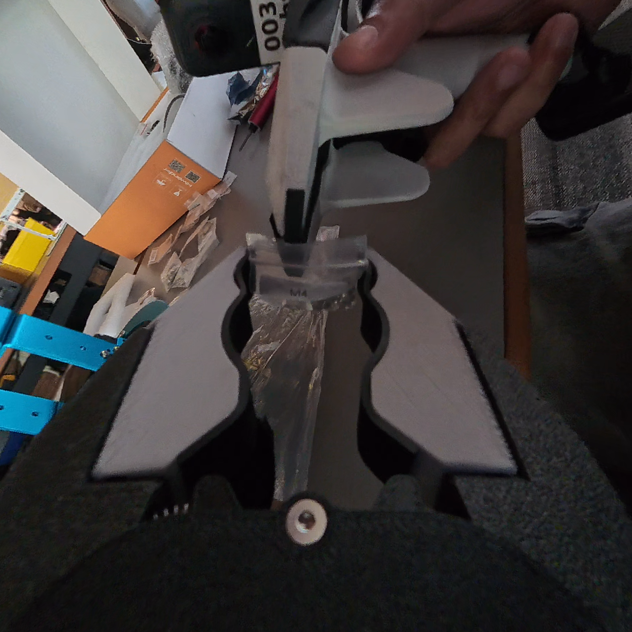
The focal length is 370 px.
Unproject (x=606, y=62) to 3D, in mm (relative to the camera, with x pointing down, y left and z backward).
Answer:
(-127, -144, -173)

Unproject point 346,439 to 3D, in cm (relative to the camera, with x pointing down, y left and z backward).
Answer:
(6.2, -1.5, -19.7)

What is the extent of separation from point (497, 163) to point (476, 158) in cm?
1.5

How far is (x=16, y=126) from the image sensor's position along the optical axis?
48.8cm

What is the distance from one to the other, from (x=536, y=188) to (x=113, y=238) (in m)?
1.032

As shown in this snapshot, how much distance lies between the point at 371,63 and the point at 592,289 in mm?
261

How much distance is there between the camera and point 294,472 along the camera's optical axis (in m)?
0.213

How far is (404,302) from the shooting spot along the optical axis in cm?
10.3

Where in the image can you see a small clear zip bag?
(290, 344)

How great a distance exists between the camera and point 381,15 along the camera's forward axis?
0.122 m

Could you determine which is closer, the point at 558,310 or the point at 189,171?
the point at 558,310

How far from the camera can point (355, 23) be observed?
0.149 meters

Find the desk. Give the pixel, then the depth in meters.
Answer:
(442, 225), 0.204 meters

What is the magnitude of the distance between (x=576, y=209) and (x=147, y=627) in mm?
418

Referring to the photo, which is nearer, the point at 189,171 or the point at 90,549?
the point at 90,549

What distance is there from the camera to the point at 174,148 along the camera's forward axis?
441 mm

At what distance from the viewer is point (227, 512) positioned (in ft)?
0.181

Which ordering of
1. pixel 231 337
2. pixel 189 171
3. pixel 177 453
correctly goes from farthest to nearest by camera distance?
pixel 189 171 > pixel 231 337 > pixel 177 453

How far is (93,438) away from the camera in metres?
0.068
